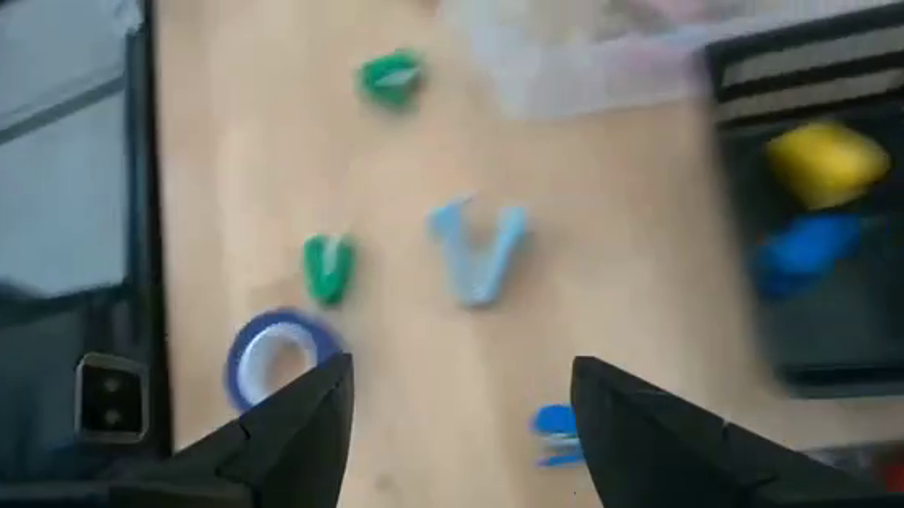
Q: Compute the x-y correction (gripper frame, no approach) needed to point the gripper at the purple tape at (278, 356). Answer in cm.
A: Move 9 cm to the left and 9 cm down.
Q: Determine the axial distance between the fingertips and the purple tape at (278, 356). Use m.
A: Roughly 0.17 m.
